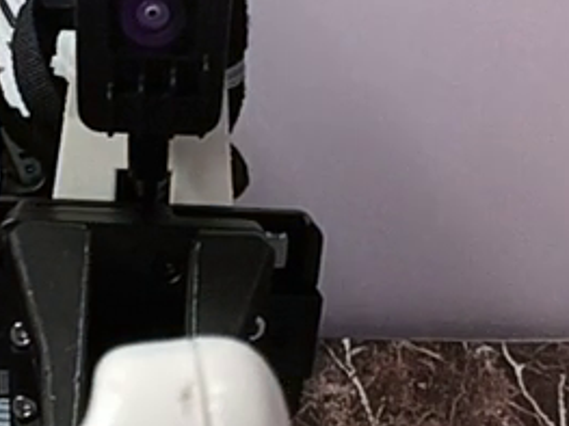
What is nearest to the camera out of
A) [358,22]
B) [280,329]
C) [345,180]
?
[280,329]

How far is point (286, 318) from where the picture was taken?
0.218 m

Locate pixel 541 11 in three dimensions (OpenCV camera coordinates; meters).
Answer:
(0.233, -0.173, 0.619)

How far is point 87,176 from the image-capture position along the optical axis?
210 millimetres

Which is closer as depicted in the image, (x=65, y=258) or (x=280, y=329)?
(x=65, y=258)

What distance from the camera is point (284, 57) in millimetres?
634

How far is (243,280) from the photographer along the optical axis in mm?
172

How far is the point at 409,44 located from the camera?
632 millimetres

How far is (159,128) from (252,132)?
49.1 cm

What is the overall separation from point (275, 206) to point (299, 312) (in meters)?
0.485

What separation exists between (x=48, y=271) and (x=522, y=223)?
2.058 ft

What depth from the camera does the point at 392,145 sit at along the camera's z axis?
0.677 m

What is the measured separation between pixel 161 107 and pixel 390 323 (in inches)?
24.74

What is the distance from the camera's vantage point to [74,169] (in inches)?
8.28

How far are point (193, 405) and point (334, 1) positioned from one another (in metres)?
0.576

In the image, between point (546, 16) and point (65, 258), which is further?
point (546, 16)

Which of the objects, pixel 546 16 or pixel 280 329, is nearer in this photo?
pixel 280 329

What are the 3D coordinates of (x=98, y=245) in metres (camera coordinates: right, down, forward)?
(-0.047, 0.008, 0.185)

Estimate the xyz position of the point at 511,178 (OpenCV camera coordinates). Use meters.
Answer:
(0.220, -0.032, 0.694)

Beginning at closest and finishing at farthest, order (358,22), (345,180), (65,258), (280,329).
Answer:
1. (65,258)
2. (280,329)
3. (358,22)
4. (345,180)

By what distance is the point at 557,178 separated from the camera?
27.39 inches

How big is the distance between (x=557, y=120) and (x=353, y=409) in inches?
12.75

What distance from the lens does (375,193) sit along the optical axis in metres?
0.699
